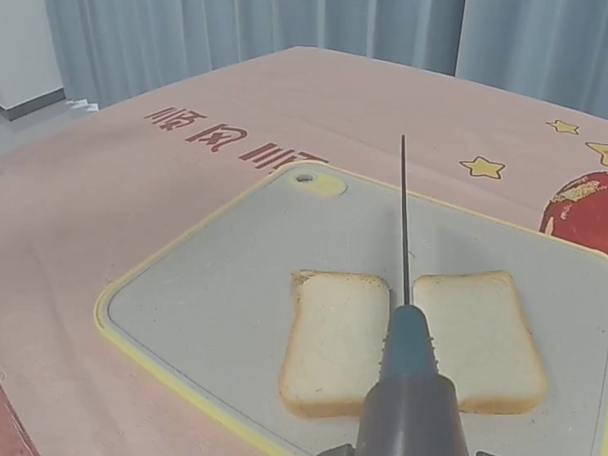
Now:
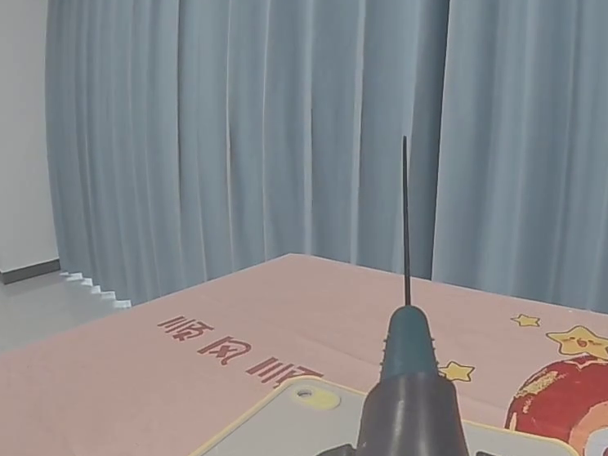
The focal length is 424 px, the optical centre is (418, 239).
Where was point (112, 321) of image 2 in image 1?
[95, 119]
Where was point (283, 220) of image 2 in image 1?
[293, 15]
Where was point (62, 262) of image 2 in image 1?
[66, 90]
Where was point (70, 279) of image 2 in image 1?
[76, 107]
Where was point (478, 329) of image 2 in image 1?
[509, 129]
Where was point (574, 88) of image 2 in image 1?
out of view
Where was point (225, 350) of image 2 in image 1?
[218, 137]
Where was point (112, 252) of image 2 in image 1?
[116, 73]
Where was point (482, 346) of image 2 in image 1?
[514, 144]
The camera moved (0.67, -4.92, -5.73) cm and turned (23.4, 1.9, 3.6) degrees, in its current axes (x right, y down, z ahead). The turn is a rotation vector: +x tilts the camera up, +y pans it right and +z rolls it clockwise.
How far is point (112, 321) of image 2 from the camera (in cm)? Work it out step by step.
Match in image 1: (95, 119)
Lens distortion: too large to triangulate
Estimated depth ≈ 45.6 cm
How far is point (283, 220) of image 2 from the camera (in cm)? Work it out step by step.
Match in image 1: (293, 15)
Lens distortion: too large to triangulate
Estimated depth ≈ 148.2 cm
